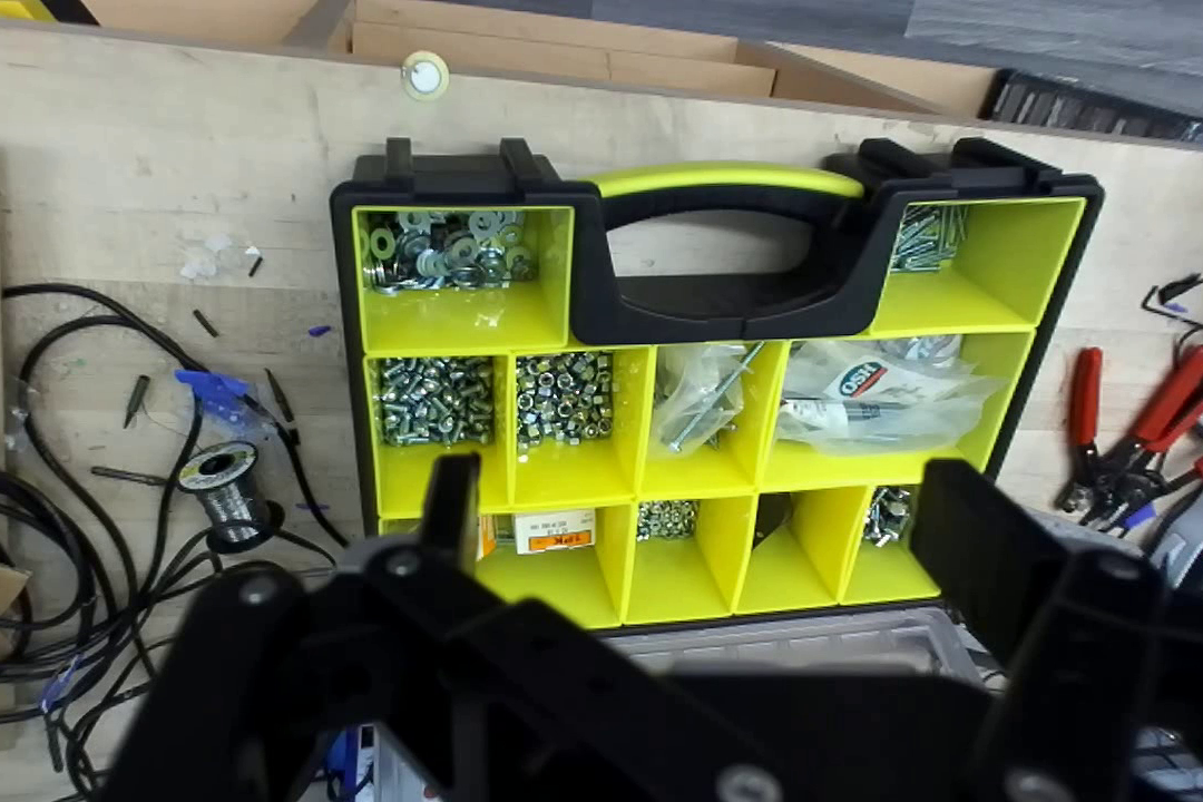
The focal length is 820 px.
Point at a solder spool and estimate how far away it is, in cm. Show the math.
Location: (216, 475)
Edges: (209, 447), (250, 548)
Size in the image = √((250 - 209)² + (548 - 447)²) = 109 px
Physical size ≈ 7.4 cm
Distance = focal length × physical size / size in the image = 820 × 7.4 / 109 = 55.7 cm
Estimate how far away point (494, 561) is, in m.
0.61
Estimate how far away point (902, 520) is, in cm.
63.9
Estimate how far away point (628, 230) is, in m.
0.52
